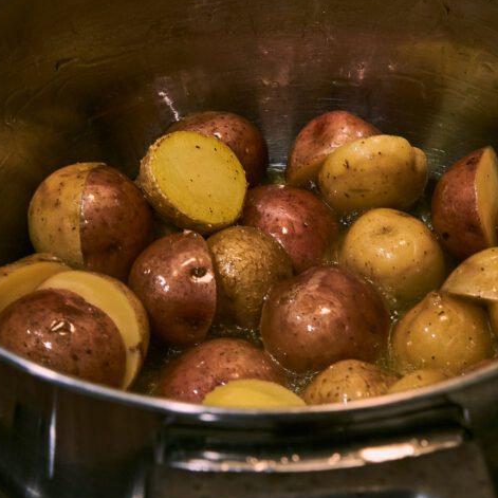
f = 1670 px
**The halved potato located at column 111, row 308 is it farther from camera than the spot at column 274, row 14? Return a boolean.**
False

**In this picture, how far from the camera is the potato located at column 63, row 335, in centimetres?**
About 55.6 centimetres.

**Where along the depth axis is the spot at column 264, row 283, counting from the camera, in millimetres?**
About 637 millimetres.

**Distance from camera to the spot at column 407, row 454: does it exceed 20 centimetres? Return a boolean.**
True

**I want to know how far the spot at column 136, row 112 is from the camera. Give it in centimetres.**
About 72.8 centimetres.

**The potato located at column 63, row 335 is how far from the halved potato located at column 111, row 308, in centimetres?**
About 4.0 centimetres.

